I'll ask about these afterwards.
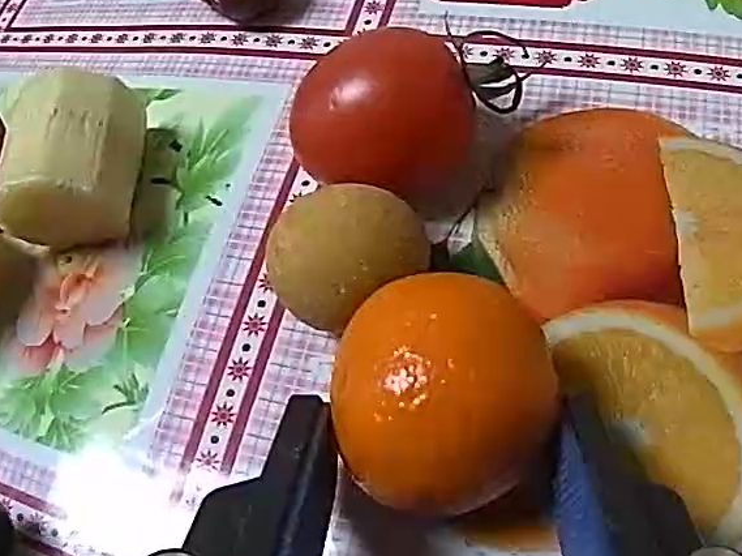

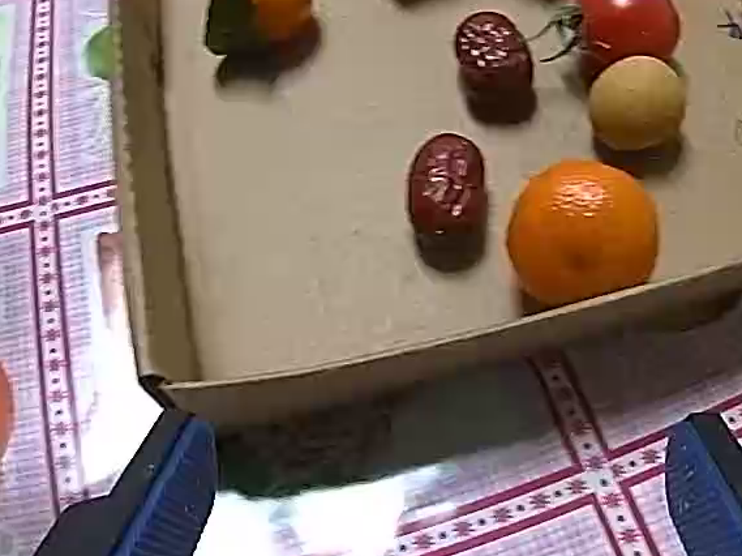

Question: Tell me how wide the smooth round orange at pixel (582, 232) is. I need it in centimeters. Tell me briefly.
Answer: Around 3.6 cm across.

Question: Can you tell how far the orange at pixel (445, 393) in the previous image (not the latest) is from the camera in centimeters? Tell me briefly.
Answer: 10.3 cm, roughly.

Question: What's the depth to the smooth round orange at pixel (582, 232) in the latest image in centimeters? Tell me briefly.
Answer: Depth: 17.5 cm.

